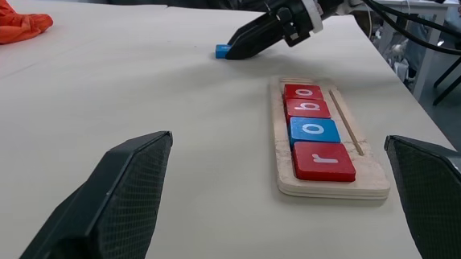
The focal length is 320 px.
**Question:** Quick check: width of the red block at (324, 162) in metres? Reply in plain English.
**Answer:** roughly 0.033 m

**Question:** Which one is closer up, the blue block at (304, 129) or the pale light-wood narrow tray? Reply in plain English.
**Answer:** It looks like the pale light-wood narrow tray is nearer.

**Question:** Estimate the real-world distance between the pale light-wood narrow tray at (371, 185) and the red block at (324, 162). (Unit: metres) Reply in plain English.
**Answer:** They're about 0.028 m apart.

